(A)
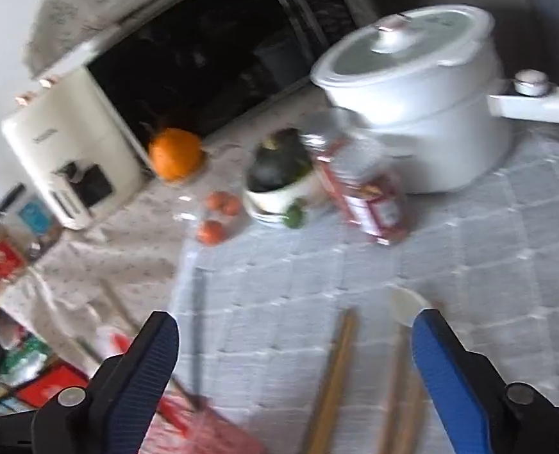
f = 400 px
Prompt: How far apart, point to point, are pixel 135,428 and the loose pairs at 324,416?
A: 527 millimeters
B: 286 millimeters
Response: B

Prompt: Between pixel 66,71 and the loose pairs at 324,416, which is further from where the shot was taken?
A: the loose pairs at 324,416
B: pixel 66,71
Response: B

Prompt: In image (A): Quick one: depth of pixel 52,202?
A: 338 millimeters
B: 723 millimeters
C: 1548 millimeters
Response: B

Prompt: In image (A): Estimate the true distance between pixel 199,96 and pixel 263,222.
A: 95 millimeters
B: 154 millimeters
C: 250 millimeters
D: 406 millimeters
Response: C

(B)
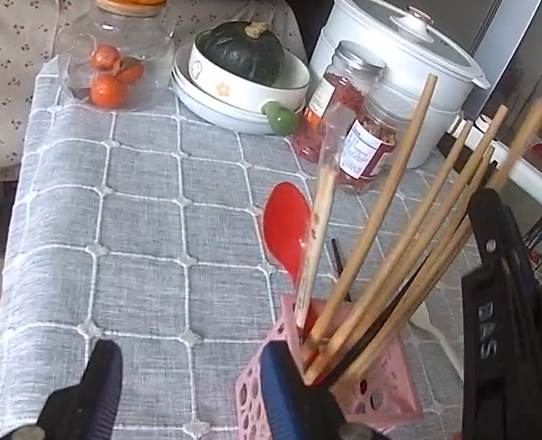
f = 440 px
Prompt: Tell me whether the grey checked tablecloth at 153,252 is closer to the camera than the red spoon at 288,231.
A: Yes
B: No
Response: B

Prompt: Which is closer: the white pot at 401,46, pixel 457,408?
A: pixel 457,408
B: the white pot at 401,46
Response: A

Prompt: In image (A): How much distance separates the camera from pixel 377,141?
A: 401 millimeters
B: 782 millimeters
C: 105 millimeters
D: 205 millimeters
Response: A

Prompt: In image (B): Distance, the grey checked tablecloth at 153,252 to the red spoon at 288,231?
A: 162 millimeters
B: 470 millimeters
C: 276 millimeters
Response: A

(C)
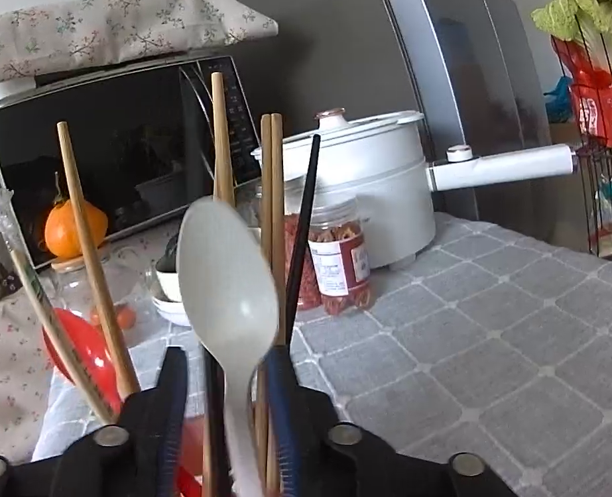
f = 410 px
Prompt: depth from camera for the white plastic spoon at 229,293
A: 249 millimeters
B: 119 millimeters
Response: B

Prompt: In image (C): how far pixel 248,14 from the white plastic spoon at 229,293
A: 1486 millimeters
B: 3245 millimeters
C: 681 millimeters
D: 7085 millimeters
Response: C

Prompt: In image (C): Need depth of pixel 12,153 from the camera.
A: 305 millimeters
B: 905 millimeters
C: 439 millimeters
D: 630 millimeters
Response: C

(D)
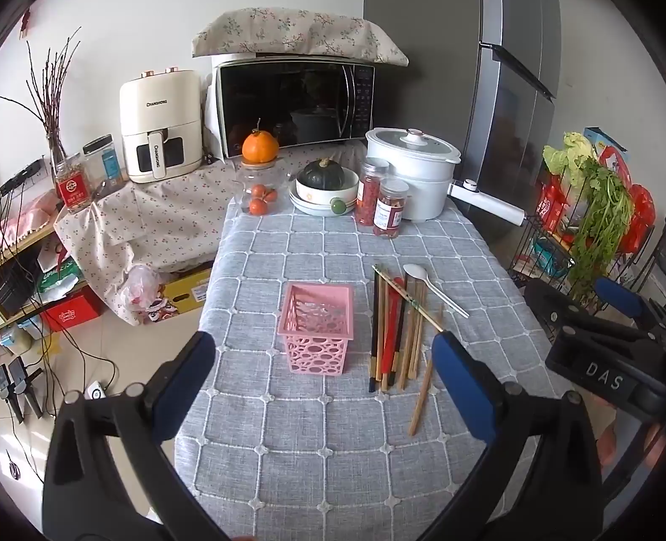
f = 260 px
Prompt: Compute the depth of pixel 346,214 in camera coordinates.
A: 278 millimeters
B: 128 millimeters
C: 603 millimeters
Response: C

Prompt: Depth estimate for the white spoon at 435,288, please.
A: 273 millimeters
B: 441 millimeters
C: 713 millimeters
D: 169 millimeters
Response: B

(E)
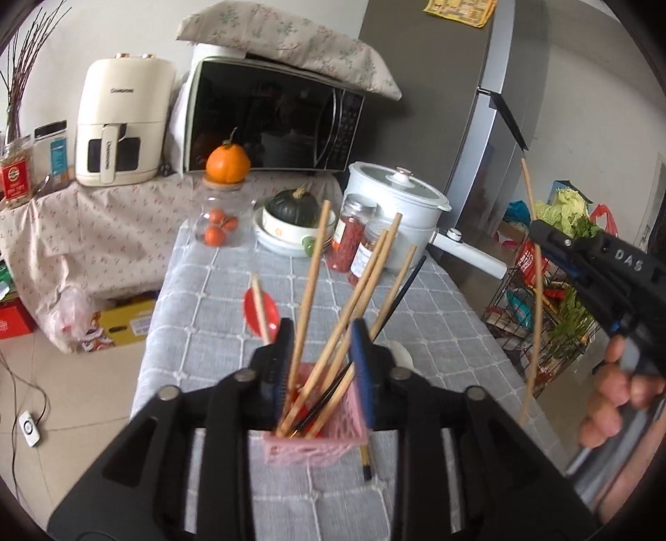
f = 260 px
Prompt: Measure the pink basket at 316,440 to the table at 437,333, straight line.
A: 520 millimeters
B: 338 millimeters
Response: B

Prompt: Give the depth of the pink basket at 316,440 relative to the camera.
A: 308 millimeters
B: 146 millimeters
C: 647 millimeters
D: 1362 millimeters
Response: B

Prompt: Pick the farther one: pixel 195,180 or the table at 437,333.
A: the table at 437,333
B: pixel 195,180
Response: B

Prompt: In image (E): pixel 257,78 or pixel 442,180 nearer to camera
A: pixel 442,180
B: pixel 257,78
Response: B

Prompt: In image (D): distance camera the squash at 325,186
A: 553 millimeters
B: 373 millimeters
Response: A

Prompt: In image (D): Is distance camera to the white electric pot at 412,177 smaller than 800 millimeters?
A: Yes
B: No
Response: A

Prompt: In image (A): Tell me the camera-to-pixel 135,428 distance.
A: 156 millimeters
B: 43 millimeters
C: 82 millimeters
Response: C

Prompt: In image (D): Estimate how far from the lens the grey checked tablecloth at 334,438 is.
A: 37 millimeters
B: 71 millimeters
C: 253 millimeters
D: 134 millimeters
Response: C

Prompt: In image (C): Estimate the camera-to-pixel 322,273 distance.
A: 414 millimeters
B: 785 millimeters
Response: A

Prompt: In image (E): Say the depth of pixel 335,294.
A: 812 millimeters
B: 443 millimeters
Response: B

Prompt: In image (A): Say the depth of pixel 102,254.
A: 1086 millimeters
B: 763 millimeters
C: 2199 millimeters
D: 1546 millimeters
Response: B

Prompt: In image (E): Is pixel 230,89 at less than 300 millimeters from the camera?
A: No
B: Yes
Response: A

